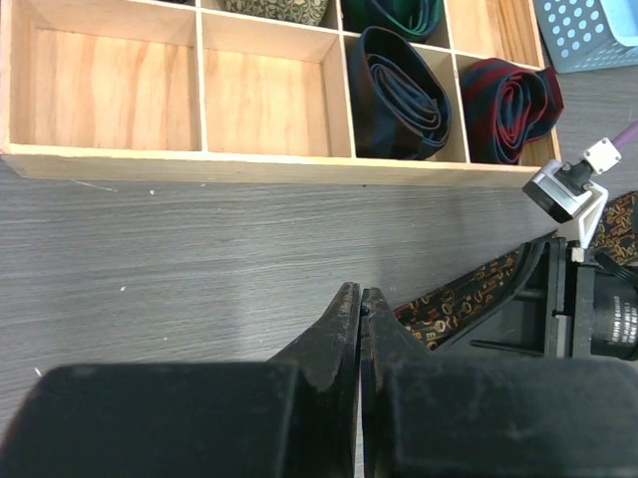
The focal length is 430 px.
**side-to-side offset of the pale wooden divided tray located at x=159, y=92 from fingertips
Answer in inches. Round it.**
left 6 inches

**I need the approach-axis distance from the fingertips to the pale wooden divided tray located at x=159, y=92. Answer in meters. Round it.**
~0.21 meters

